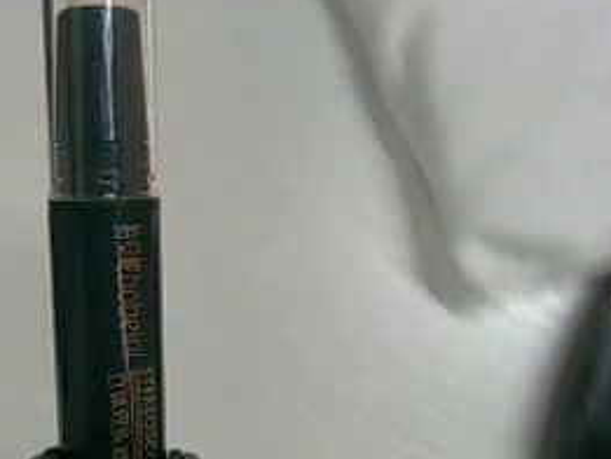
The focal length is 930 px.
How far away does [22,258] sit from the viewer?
0.827ft

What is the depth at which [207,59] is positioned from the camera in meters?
0.263

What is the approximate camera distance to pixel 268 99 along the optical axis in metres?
0.261

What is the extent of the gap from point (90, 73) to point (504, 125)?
135 mm

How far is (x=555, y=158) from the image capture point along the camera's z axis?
23.6cm

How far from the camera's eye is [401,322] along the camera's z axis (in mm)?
252

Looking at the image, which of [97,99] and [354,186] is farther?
[354,186]

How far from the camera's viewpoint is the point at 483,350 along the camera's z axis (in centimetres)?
25.1

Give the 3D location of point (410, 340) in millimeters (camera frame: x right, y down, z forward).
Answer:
(27, 30, 251)

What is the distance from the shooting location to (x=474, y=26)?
0.246m

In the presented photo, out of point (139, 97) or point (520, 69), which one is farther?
point (520, 69)

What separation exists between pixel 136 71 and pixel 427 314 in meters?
0.141

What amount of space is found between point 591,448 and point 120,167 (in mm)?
152

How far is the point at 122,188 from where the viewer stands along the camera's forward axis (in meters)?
0.128

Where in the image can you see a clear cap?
[101, 90]

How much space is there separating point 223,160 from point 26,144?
0.183ft

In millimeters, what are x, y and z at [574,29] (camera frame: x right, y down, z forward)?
(64, -48, 246)
